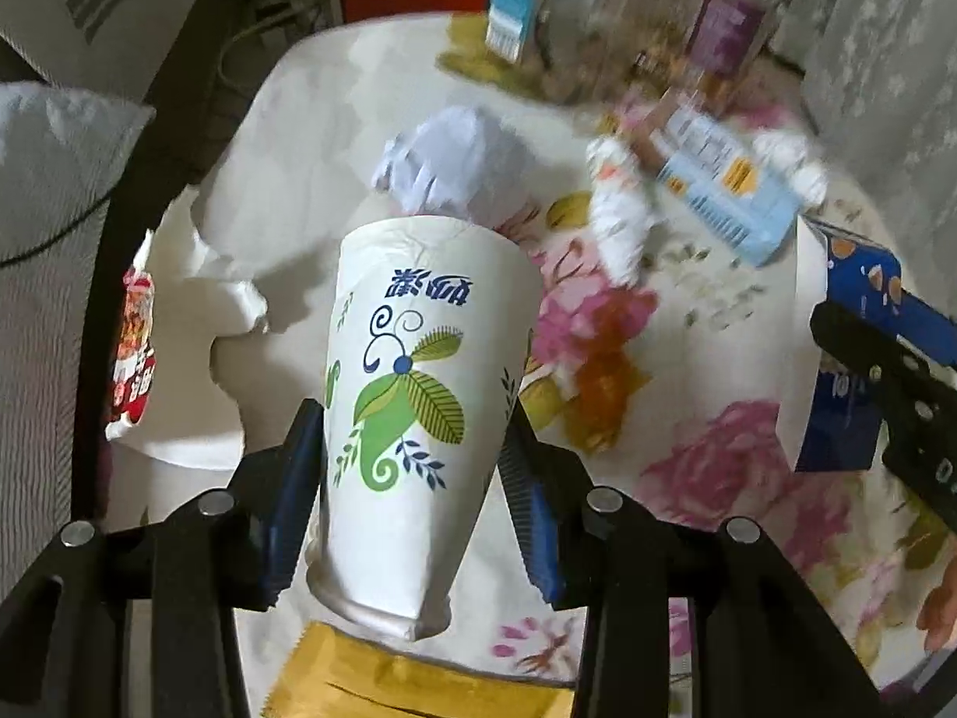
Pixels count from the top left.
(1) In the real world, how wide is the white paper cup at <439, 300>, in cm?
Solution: approx. 3.5 cm
